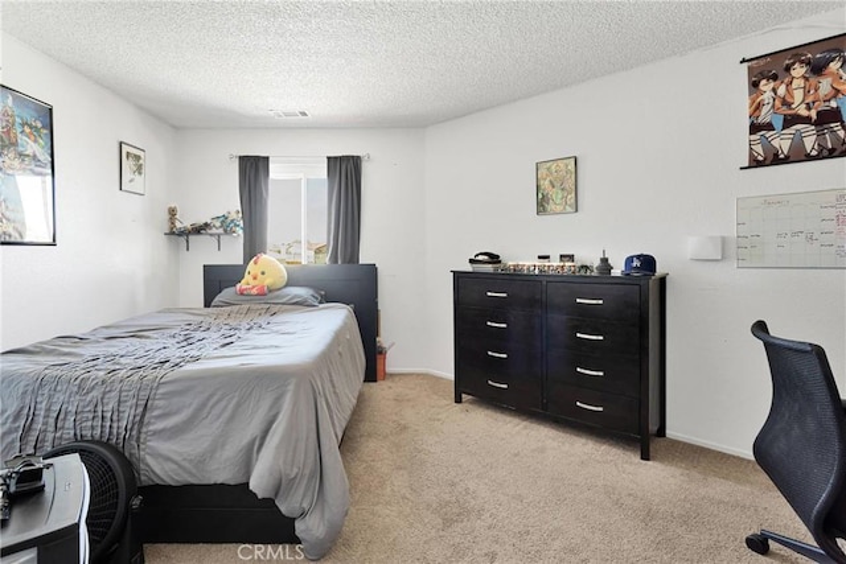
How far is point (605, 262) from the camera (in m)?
2.742
